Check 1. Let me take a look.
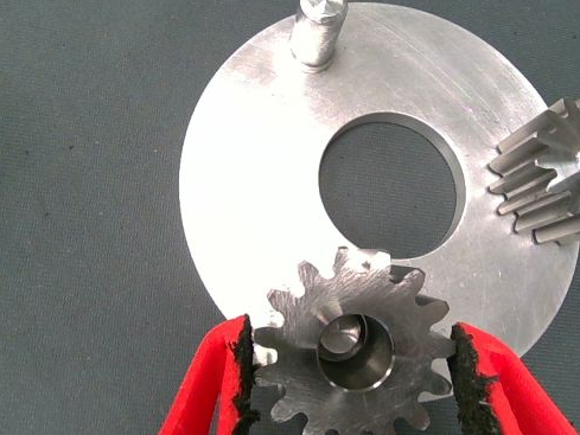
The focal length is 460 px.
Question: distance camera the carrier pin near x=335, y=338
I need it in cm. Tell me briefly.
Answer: Its depth is about 9.2 cm.

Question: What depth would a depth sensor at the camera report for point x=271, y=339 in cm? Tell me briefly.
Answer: Depth: 8.7 cm.

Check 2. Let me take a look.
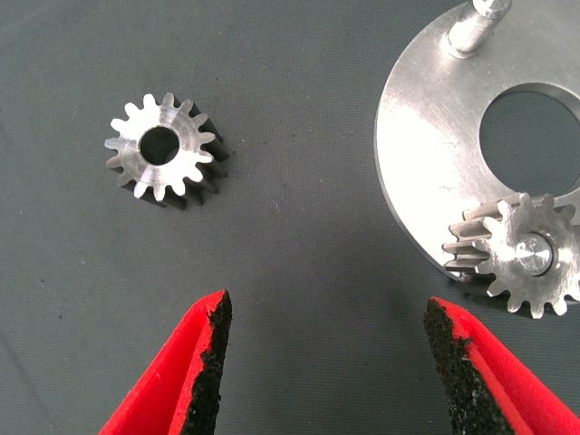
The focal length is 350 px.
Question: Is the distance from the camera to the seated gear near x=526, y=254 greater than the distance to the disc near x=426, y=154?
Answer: no

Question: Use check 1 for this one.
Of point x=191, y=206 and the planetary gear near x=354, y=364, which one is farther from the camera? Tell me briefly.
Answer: I'd go with point x=191, y=206.

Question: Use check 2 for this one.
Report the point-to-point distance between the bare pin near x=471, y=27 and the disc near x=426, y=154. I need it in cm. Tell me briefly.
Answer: roughly 5.1 cm

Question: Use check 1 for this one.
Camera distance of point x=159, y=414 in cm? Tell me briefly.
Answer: Around 13.1 cm.

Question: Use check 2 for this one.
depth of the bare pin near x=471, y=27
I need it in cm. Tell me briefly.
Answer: It's roughly 13.5 cm from the lens.

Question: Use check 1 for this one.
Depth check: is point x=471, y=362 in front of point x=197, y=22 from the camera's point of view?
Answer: yes

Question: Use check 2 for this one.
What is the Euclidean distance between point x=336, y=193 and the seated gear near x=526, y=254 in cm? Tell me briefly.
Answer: My estimate is 7.3 cm.

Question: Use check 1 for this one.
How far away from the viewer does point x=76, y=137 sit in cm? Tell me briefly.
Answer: Estimated at 14.7 cm.

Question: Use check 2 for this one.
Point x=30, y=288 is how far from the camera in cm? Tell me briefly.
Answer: About 14.8 cm.

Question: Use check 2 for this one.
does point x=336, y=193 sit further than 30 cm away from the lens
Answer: no

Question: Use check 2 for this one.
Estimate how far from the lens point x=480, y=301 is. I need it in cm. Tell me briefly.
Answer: It's 14.7 cm away.

